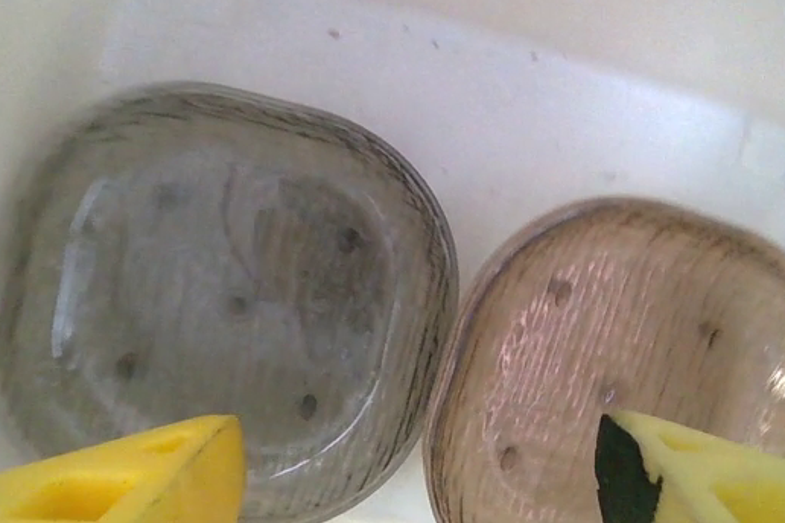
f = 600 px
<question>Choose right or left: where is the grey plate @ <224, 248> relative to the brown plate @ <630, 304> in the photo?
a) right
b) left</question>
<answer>b</answer>
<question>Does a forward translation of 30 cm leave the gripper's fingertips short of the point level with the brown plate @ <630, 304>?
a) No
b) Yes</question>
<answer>a</answer>
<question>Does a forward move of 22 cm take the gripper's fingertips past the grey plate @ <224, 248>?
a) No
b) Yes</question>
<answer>b</answer>
